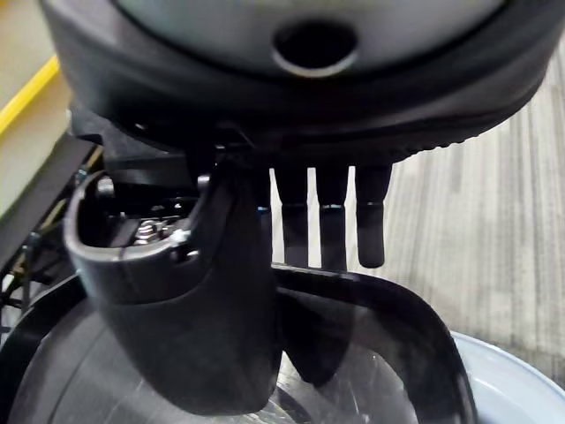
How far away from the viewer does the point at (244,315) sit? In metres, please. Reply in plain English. The point at (244,315) sits about 0.067 m away.
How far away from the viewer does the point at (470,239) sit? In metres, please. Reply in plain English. The point at (470,239) sits about 0.614 m away.
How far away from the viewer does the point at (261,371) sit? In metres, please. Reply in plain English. The point at (261,371) sits about 0.081 m away.
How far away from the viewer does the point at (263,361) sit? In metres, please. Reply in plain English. The point at (263,361) sits about 0.081 m away.
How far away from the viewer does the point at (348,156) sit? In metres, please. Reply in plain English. The point at (348,156) sits about 0.073 m away.
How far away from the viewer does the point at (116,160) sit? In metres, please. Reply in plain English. The point at (116,160) sits about 0.061 m away.
